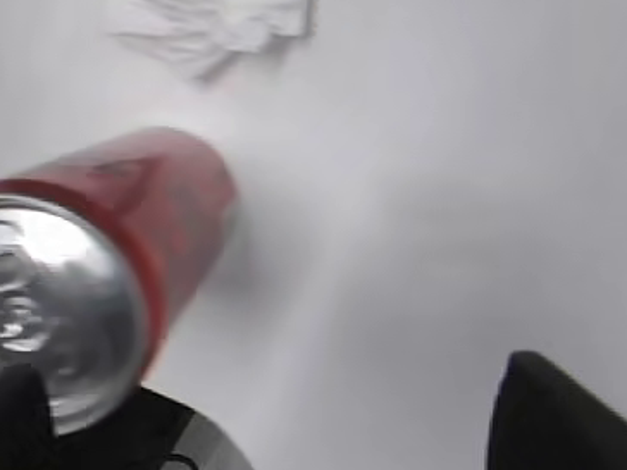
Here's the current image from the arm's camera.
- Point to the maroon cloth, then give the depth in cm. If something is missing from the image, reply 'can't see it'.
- can't see it
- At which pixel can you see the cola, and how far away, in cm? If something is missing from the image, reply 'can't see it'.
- (73,260), 17cm
